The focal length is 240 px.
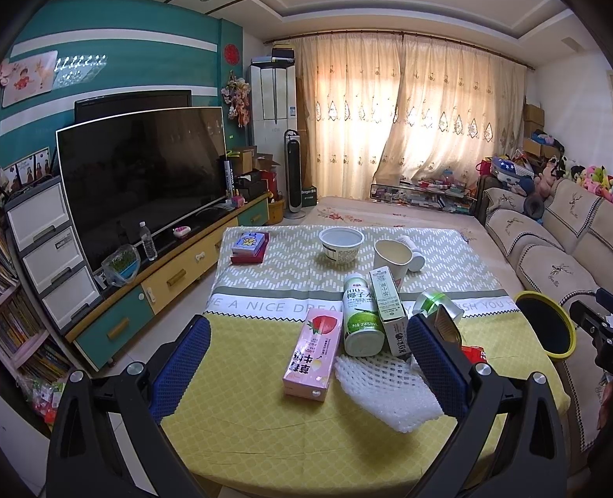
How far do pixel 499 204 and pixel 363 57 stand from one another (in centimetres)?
221.3

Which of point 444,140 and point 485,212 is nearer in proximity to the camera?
point 485,212

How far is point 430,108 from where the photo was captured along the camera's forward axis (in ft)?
7.237

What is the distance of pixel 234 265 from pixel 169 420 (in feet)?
1.141

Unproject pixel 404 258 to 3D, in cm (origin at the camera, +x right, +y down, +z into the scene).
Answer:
(16.2, 1.5, 37.5)

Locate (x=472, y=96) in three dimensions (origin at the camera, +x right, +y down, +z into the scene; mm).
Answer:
(1969, -1811, 1893)

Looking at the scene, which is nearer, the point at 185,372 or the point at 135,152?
the point at 185,372

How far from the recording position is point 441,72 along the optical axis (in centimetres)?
190.2

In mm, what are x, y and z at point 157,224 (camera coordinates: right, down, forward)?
(-1042, -174, 1441)

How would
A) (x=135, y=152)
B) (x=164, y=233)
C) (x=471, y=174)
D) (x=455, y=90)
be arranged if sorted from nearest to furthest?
(x=135, y=152) → (x=164, y=233) → (x=455, y=90) → (x=471, y=174)

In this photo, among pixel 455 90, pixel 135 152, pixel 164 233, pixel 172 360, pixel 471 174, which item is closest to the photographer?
pixel 172 360

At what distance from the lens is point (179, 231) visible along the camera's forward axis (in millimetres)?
1434

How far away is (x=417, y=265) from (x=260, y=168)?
215.3cm

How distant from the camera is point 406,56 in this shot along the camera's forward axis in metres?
1.957

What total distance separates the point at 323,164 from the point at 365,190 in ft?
2.060

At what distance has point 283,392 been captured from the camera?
0.831 feet

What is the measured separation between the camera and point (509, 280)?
1.200m

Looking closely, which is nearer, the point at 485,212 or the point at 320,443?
the point at 320,443

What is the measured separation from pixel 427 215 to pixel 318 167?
1475 mm

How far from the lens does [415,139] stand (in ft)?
8.094

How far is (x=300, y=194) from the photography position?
2624 mm

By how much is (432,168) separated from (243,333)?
9.768ft

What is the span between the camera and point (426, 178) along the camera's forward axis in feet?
8.489
